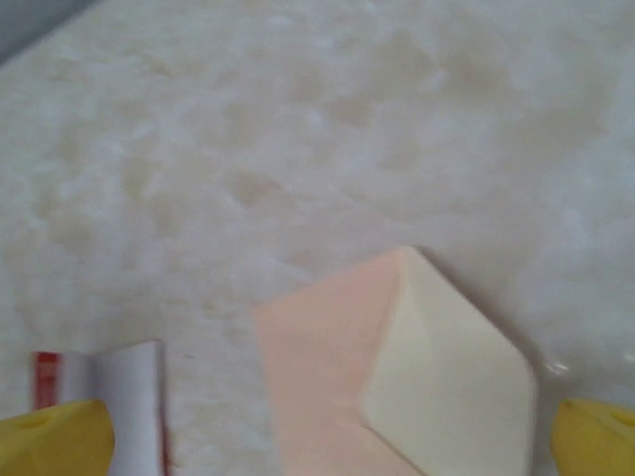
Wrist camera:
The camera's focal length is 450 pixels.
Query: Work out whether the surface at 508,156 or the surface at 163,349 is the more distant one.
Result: The farther one is the surface at 163,349.
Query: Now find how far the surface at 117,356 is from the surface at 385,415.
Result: Straight line: 23.0 centimetres.
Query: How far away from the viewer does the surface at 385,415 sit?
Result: Maybe 24.4 centimetres.
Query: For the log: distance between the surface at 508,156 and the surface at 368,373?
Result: Roughly 14.1 centimetres.
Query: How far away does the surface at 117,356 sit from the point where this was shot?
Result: That's 36.2 centimetres.
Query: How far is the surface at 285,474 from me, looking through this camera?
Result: That's 26.7 centimetres.
